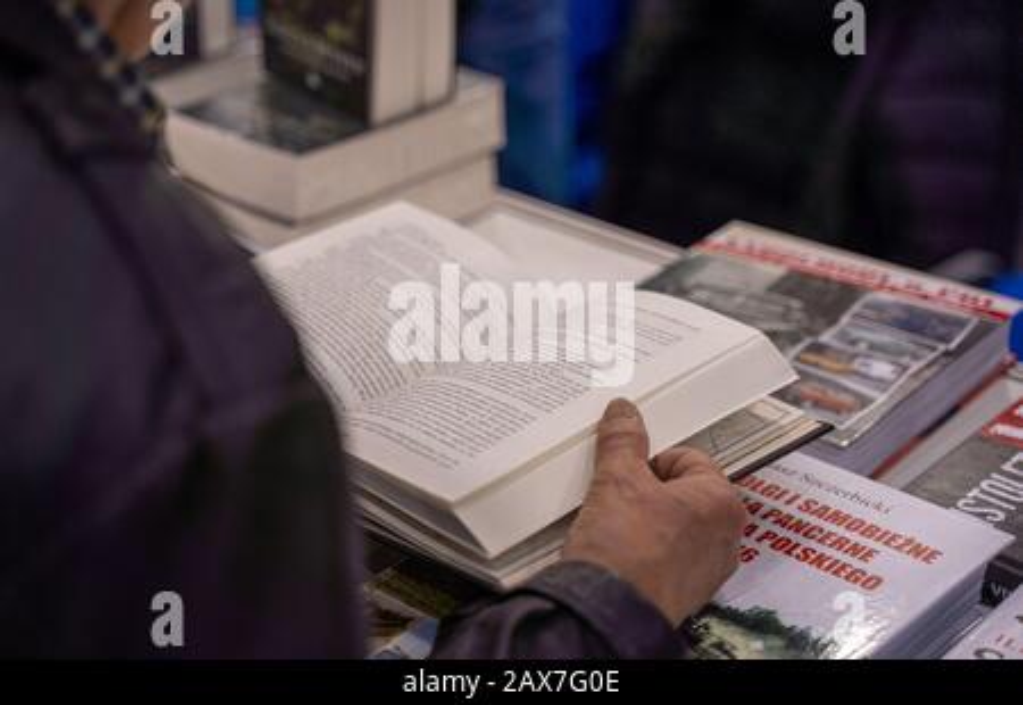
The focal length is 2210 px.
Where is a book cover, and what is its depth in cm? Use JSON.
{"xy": [835, 319], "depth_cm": 114.4}
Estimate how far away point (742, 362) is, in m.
0.992
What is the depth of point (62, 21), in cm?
72.8
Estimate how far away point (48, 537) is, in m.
0.692
